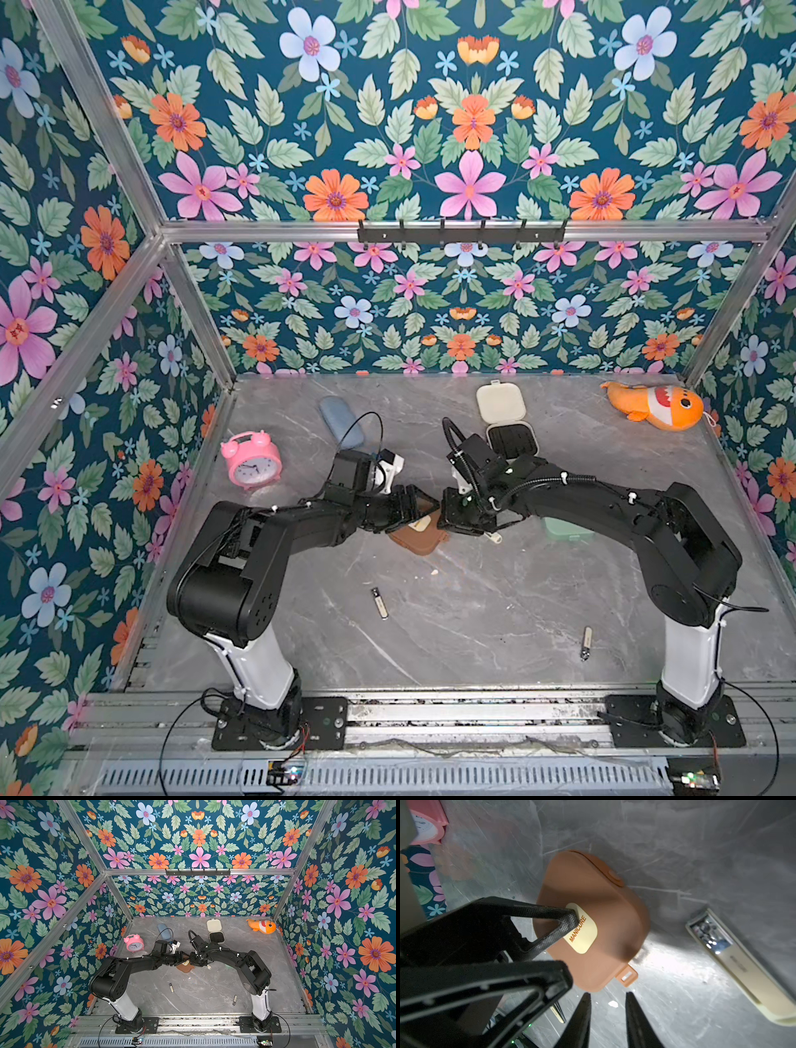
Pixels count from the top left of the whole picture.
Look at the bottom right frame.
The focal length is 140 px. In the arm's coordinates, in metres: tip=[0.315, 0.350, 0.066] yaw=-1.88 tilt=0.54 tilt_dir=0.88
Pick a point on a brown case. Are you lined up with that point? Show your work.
Brown case: pixel (599, 903)
Where the gripper would land: (619, 974)
Error right in the image: about -0.018 m
Error up in the image: about 0.058 m
Image right, in the arm's axes = (cos(yaw), sin(yaw)) = (cos(-1.88), sin(-1.88)) = (-0.304, -0.953)
Image up, in the arm's axes = (-sin(yaw), cos(yaw)) = (0.953, -0.304)
Move = error right * image right + error up * image up = -0.018 * (-0.304, -0.953) + 0.058 * (0.953, -0.304) = (0.061, 0.000) m
Target = tip + move = (0.315, 0.350) + (0.061, 0.000) = (0.376, 0.350) m
Length of the move = sqrt(0.061^2 + 0.000^2) = 0.061 m
Lined up (within 0.02 m)? 0.061 >= 0.02, so no
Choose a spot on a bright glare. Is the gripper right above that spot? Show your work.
Bright glare: pixel (668, 963)
Where the gripper would land: (619, 974)
Error right in the image: about 0.036 m
Error up in the image: about 0.008 m
Image right, in the arm's axes = (cos(yaw), sin(yaw)) = (cos(-1.88), sin(-1.88)) = (-0.304, -0.953)
Image up, in the arm's axes = (-sin(yaw), cos(yaw)) = (0.953, -0.304)
Move = error right * image right + error up * image up = 0.036 * (-0.304, -0.953) + 0.008 * (0.953, -0.304) = (-0.003, -0.037) m
Target = tip + move = (0.315, 0.350) + (-0.003, -0.037) = (0.312, 0.313) m
Length of the move = sqrt((-0.003)^2 + (-0.037)^2) = 0.037 m
Lined up (within 0.02 m)? 0.037 >= 0.02, so no
